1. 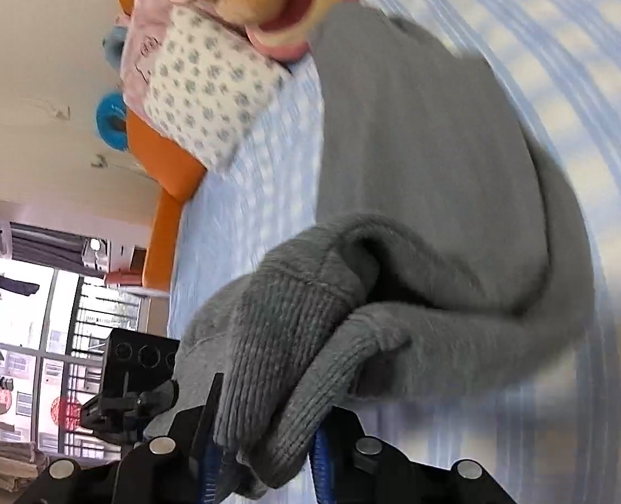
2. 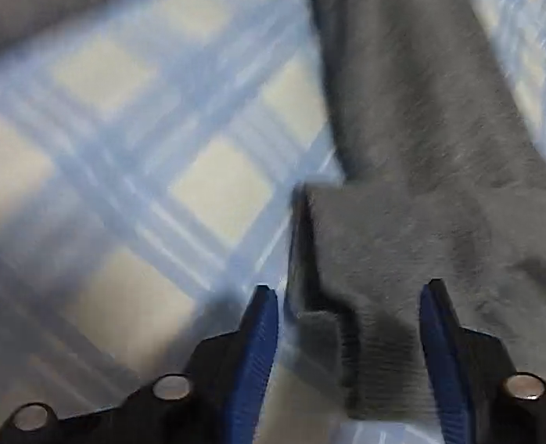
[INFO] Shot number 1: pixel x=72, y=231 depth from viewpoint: 1.52 meters
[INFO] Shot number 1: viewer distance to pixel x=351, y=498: 0.06 meters
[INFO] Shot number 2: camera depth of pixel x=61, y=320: 0.14 meters
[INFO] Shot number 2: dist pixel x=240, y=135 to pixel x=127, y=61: 0.05 meters
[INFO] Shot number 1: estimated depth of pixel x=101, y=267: 2.57 meters
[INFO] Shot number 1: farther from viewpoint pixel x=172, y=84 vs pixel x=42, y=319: pixel x=42, y=319
